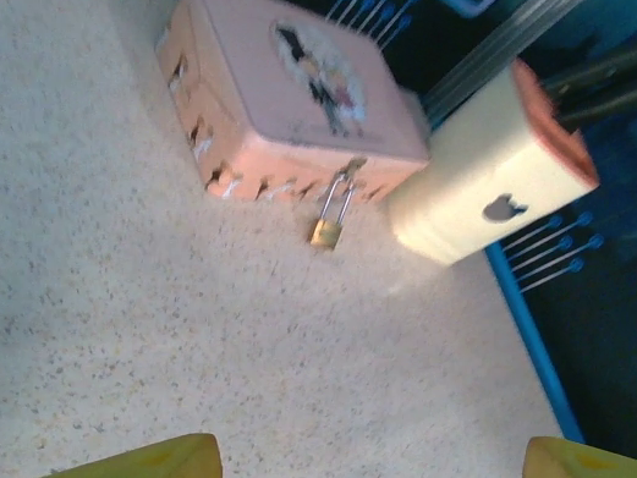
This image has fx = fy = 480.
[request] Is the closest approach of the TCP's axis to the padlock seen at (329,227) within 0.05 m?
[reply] No.
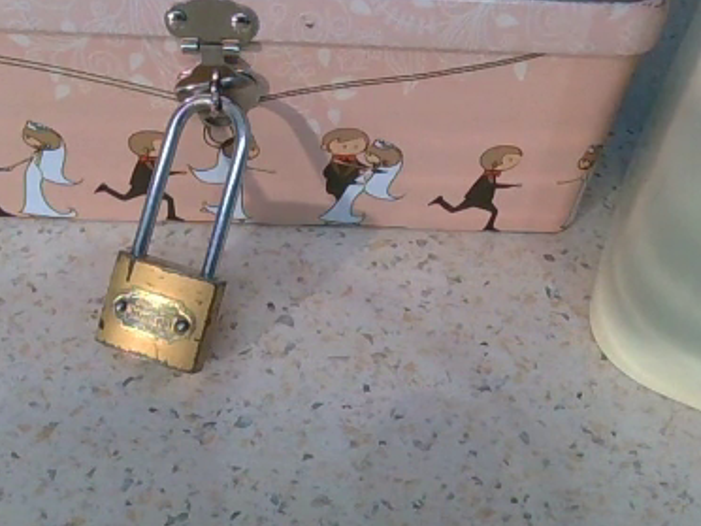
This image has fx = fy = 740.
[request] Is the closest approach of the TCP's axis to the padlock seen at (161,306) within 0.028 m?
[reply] No.
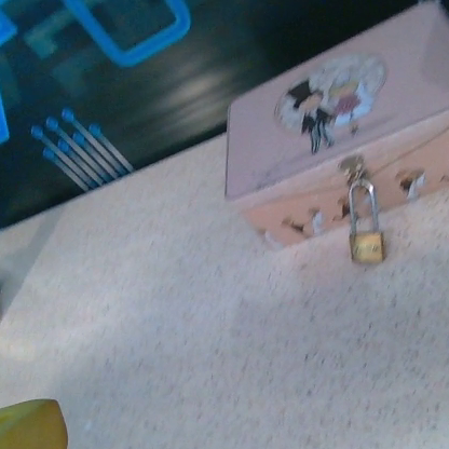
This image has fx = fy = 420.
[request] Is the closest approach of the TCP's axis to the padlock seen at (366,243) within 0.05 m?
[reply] No.
